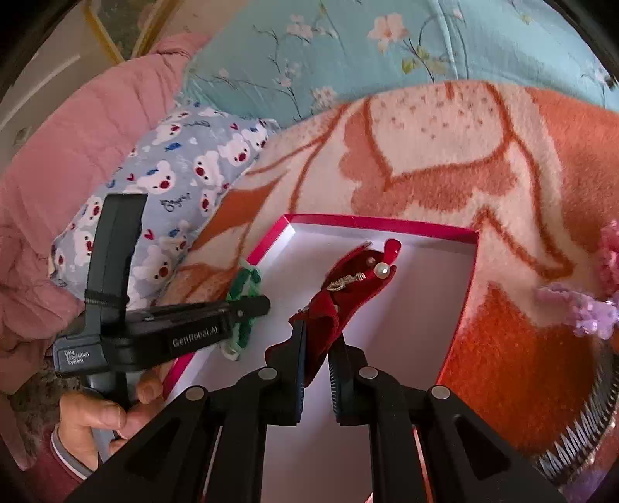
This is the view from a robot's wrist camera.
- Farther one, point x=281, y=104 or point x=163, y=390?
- point x=281, y=104
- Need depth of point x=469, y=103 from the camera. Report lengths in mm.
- 204 millimetres
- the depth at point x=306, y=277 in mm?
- 231 millimetres
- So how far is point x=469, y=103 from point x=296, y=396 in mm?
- 350 millimetres
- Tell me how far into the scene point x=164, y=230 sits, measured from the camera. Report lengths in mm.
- 352 millimetres
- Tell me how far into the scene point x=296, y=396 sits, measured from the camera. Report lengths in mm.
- 70 millimetres
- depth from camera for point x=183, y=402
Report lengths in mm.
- 58 millimetres
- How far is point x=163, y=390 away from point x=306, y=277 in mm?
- 197 millimetres
